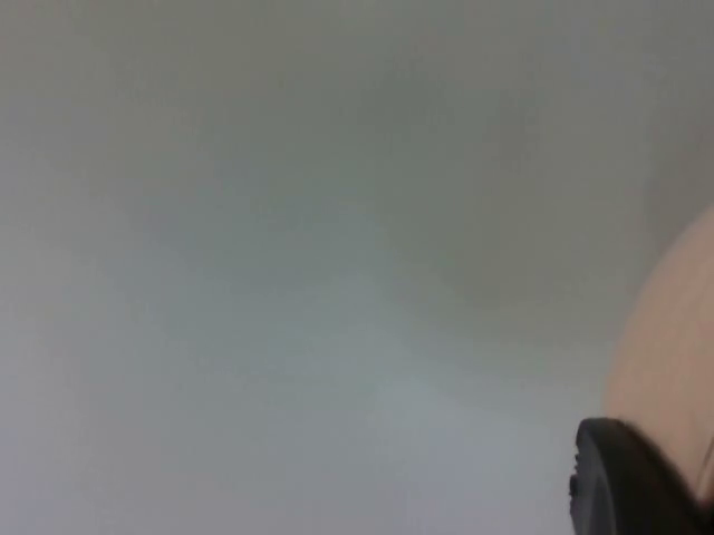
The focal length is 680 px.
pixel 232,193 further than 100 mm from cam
Yes
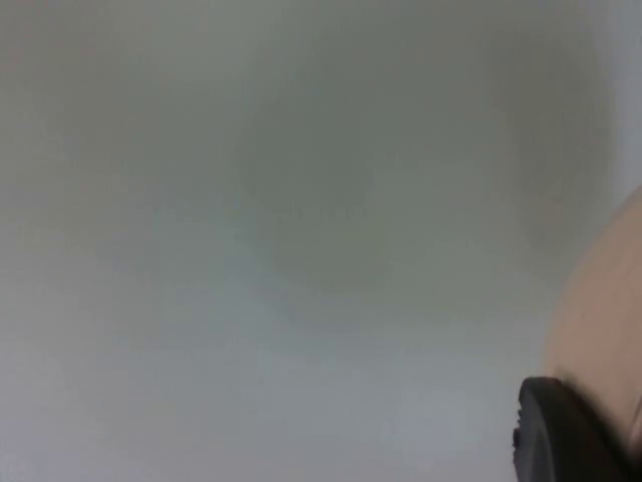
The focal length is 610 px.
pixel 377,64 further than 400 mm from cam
No
